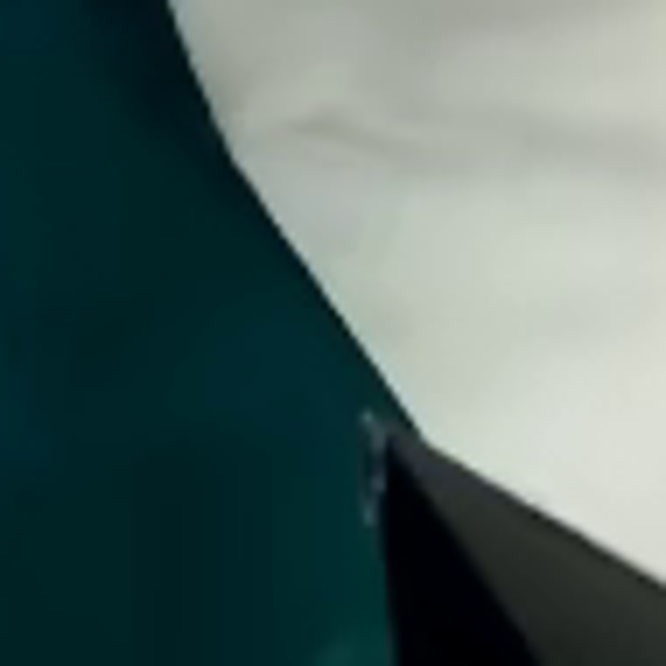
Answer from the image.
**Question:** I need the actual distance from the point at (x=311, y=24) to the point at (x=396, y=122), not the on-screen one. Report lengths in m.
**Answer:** 0.019m

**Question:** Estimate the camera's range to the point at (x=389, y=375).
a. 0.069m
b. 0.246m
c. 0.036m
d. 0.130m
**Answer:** b

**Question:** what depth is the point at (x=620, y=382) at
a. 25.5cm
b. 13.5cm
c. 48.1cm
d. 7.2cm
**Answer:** a

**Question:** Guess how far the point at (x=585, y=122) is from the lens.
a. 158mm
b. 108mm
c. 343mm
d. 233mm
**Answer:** d

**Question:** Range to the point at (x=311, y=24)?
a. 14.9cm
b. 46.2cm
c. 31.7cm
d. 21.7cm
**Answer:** d

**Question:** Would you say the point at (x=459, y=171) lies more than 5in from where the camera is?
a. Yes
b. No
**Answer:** a

